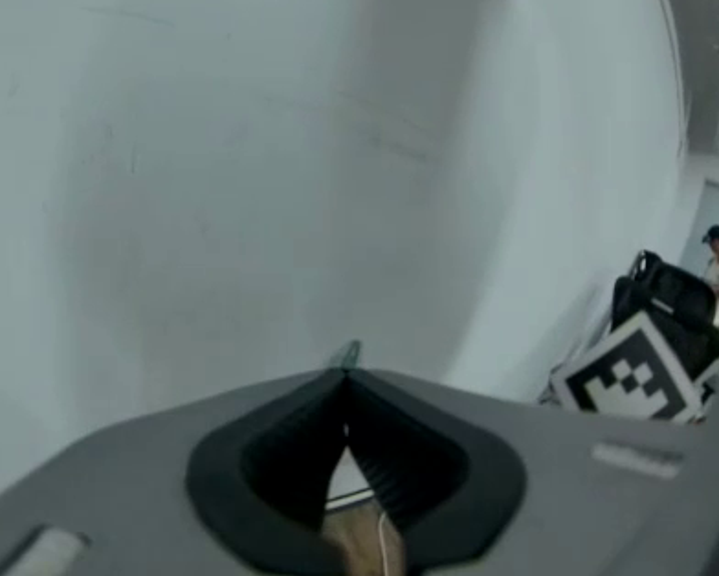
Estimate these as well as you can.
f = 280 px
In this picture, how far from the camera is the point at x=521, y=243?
0.502 meters
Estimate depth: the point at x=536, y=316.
0.743 meters
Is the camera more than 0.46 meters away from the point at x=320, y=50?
no
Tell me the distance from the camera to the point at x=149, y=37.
0.123 meters
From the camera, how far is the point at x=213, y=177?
0.208 meters
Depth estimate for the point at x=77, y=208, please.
0.163 meters
